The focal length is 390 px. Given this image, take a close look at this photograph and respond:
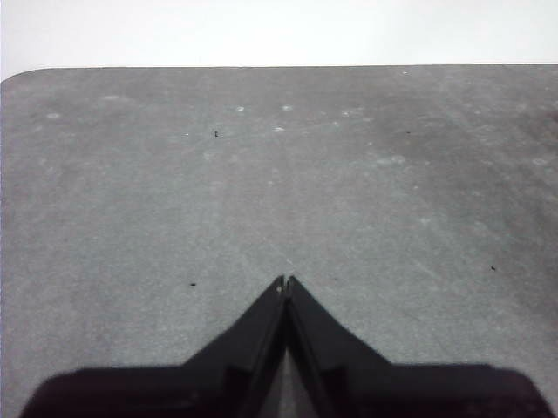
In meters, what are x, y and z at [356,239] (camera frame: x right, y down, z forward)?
(0.057, 0.024, 0.317)

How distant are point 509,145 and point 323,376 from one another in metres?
0.472

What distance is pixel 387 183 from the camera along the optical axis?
15.19 inches

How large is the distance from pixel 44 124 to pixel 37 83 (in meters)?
0.174

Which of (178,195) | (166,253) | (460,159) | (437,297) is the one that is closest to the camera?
(437,297)

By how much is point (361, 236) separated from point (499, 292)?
0.103m

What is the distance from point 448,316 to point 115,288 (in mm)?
221

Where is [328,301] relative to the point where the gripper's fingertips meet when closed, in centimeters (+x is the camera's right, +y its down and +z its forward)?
(2.8, 3.5, 13.0)

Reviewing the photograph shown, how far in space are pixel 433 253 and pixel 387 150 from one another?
0.561 ft

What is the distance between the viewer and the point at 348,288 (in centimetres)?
27.3

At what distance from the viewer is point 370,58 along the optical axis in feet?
2.264

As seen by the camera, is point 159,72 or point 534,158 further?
point 159,72

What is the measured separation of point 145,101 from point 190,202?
264 millimetres

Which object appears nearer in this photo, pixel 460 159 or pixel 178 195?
pixel 178 195

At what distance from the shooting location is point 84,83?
60.4 centimetres

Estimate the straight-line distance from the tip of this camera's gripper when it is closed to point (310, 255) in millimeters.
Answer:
168

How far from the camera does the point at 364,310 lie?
0.258 m

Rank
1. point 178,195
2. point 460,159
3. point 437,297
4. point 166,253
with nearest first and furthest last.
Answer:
point 437,297
point 166,253
point 178,195
point 460,159

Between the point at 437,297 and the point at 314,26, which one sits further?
the point at 314,26

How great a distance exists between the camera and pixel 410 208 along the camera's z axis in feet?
1.156

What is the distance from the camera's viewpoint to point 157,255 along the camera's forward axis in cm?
29.6

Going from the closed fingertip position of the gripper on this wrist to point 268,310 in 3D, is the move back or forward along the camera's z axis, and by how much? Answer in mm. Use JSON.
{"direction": "back", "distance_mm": 28}

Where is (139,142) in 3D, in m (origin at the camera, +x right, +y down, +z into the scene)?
(-0.164, -0.075, 0.445)

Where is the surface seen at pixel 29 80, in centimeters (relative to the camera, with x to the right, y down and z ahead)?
(-39.4, -19.9, 61.1)

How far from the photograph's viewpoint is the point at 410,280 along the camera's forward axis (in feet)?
0.921

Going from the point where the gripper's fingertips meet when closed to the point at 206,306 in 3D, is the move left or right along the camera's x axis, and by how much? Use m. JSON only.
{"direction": "left", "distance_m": 0.051}

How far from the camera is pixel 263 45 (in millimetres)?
663
